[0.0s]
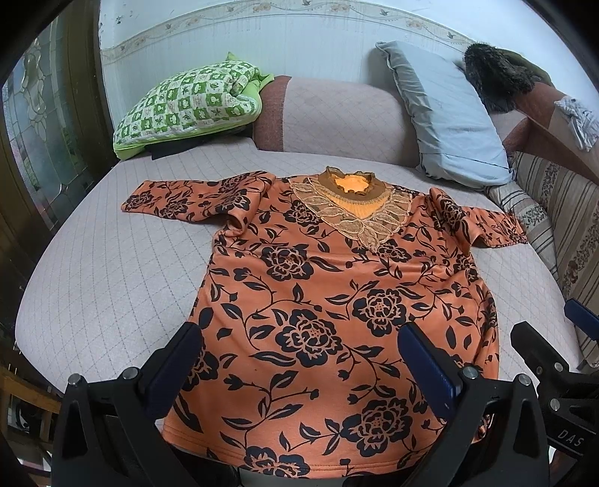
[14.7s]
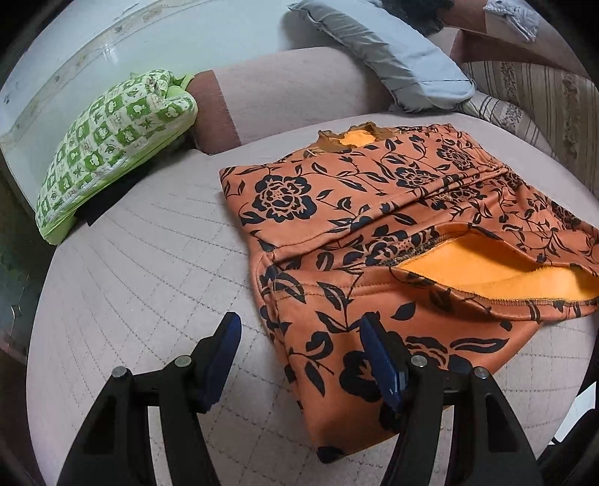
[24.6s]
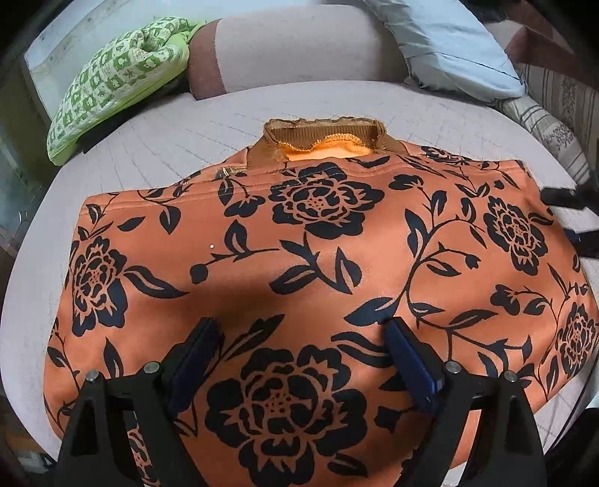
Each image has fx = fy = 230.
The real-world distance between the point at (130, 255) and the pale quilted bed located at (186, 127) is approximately 259 millimeters.
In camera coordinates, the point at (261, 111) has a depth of 285 millimeters.
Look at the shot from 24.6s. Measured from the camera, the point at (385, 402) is 88 millimeters away.
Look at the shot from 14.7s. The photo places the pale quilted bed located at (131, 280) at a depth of 237 millimeters.
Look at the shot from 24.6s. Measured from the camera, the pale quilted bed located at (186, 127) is 285 millimeters away.
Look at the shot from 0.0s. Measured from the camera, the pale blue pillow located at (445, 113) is 456 millimeters away.
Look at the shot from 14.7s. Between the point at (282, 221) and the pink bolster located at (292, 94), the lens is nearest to the point at (282, 221).
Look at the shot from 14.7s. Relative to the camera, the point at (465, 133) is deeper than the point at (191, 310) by 95 millimeters.
